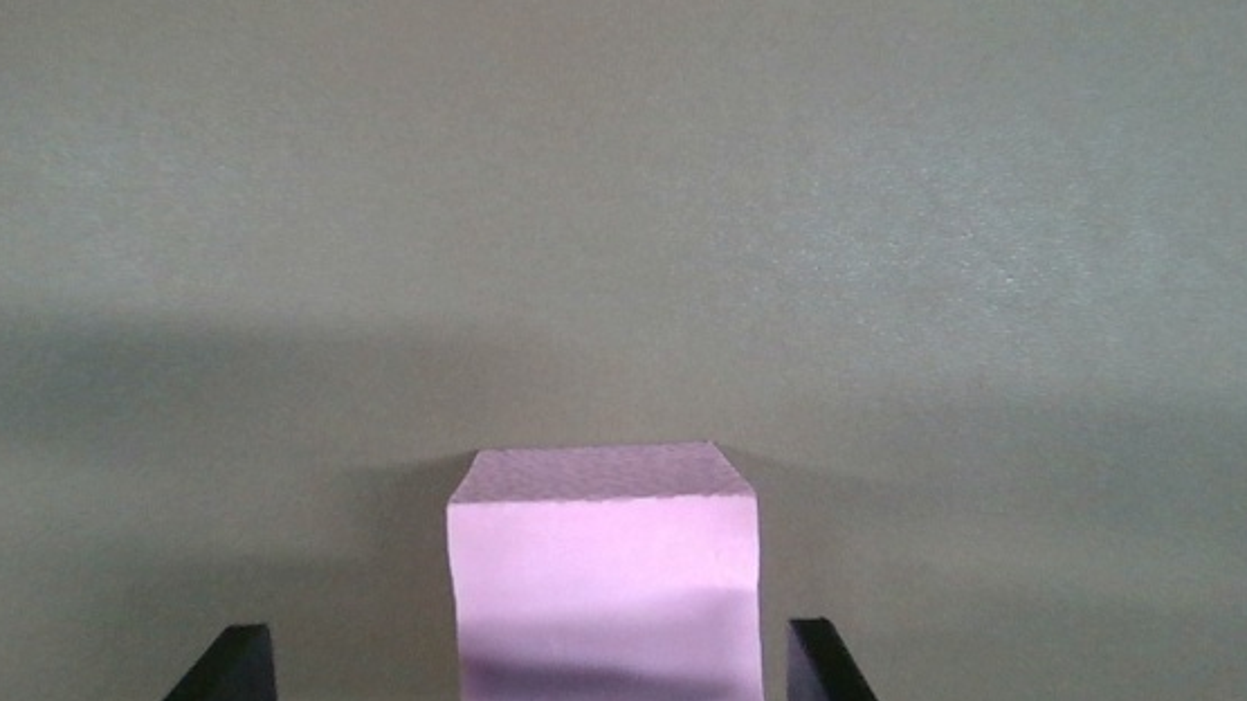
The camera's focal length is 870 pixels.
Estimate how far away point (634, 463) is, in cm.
19.8
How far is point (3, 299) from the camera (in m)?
0.220
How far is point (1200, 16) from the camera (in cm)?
22.1
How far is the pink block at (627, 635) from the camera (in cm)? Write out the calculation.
True span ~ 5.5 cm
Edge pixels: (458, 644), (759, 629)
Apparent span = sqrt((759 - 458)**2 + (644 - 629)**2) = 301 px
Depth = focal length * true span / apparent span = 870 * 5.5 / 301 = 15.9 cm
